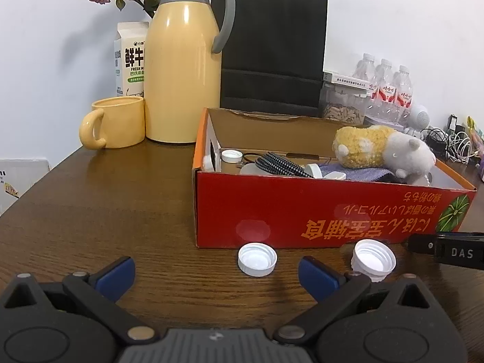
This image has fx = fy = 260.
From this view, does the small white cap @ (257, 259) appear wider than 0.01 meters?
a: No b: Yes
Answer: b
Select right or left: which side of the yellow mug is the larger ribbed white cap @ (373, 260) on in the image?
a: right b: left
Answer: a
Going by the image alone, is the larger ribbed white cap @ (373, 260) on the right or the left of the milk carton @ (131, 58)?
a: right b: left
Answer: a
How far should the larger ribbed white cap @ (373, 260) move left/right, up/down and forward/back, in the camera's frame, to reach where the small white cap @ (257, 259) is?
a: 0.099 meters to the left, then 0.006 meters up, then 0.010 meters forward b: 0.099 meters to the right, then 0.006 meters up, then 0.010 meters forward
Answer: a
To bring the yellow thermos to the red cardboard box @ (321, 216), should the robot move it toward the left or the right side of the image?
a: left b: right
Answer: b
